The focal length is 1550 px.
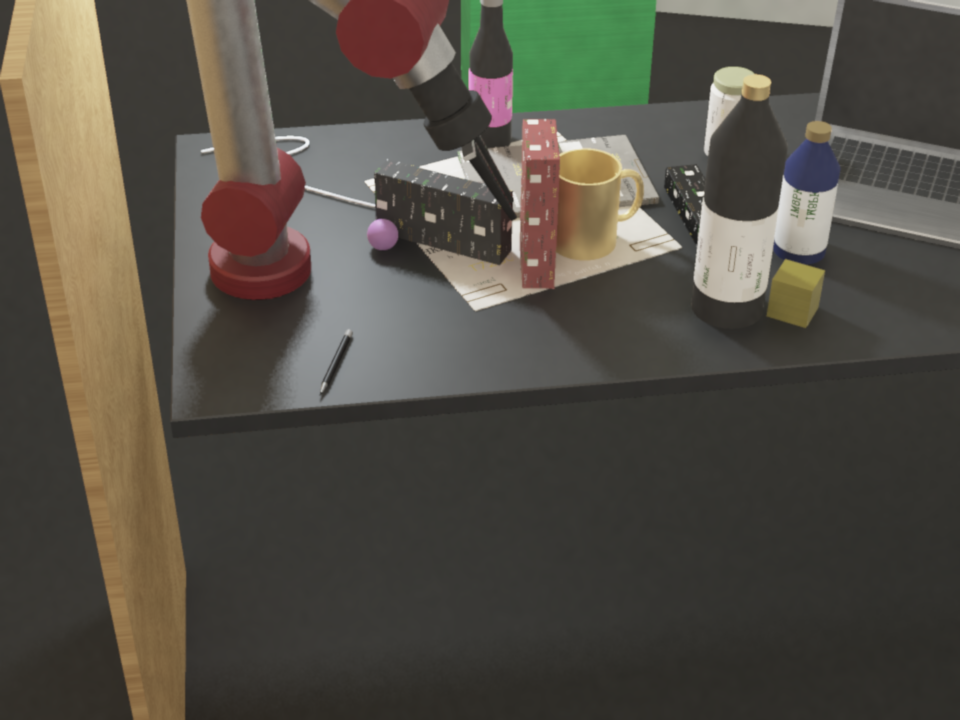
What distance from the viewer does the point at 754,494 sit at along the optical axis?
2.942 m

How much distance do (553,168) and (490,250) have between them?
179mm

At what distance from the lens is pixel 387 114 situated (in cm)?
405.8

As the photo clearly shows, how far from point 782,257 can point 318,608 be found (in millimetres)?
1140

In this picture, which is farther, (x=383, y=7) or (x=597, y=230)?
(x=597, y=230)

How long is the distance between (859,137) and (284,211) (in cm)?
85.8

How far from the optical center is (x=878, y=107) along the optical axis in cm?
217.6

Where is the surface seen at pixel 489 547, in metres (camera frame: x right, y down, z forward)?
(0.017, 0.343, 2.828)

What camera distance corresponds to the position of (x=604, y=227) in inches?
76.84

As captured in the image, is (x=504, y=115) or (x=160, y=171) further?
(x=160, y=171)

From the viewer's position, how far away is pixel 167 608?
93.94 inches

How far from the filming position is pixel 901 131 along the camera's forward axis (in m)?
2.178

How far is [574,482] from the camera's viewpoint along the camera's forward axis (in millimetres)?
2965

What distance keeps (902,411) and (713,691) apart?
0.858m

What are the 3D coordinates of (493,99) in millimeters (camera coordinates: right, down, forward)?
(19, -359, 2129)

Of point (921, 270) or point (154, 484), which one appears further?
point (154, 484)

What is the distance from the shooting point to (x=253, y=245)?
1862mm
